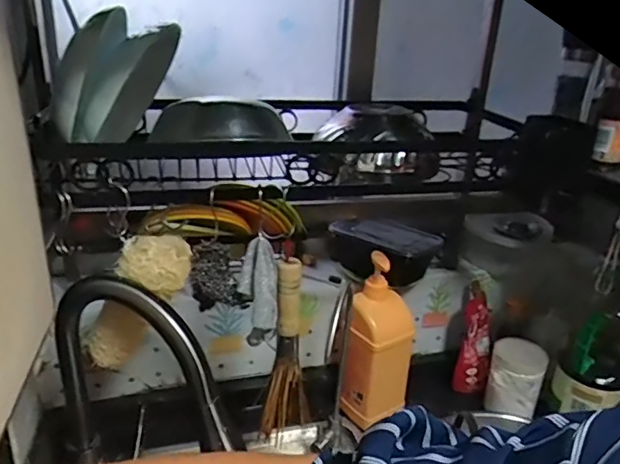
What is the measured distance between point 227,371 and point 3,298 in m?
0.500

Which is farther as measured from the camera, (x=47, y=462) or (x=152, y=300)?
(x=47, y=462)

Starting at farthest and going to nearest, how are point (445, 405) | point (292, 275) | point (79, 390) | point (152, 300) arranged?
1. point (445, 405)
2. point (79, 390)
3. point (292, 275)
4. point (152, 300)

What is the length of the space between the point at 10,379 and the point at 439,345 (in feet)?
2.438

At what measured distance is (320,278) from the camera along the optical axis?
874 mm

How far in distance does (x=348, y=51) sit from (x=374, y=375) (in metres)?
0.519

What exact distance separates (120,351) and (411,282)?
0.458 m

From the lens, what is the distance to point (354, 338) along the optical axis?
816 mm

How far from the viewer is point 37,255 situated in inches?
19.86

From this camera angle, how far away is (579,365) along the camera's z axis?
2.698 feet

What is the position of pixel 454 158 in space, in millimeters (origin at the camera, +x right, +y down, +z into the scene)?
(205, -105, 744)

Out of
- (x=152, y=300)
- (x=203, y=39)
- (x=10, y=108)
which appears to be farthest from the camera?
(x=203, y=39)

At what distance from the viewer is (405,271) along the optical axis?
825 millimetres

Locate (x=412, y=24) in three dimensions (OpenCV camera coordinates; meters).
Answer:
(0.170, -0.344, 0.875)

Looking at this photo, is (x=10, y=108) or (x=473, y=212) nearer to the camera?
(x=10, y=108)

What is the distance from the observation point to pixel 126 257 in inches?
22.28

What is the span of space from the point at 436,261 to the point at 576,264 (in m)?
0.227

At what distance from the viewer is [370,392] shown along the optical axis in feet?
2.698

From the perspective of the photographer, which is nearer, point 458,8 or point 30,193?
point 30,193

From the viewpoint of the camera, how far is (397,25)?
0.912m

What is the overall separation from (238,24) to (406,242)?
1.459 feet

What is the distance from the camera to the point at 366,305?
79.9 cm

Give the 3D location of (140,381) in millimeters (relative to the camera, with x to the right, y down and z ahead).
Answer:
(-268, 237, 835)
